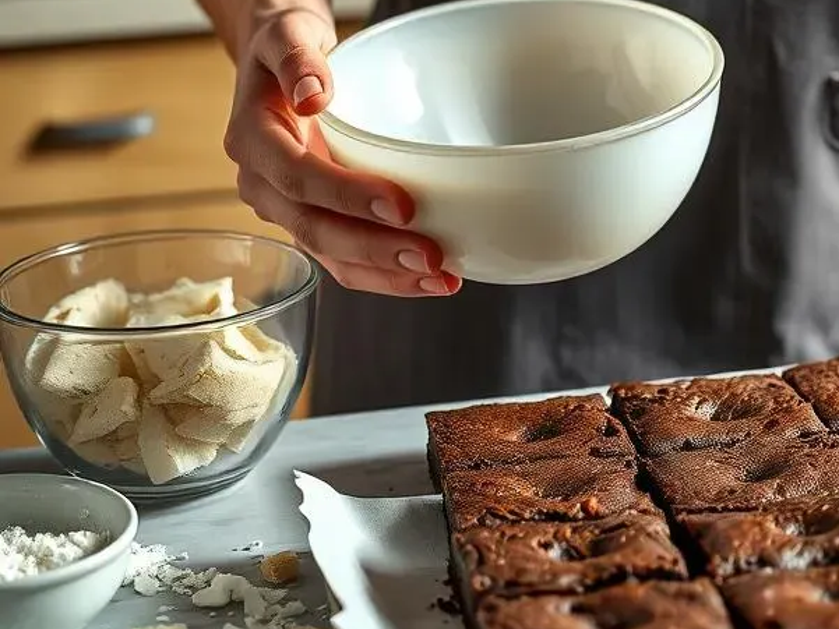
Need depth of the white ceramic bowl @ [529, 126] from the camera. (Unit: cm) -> ~177.0 cm
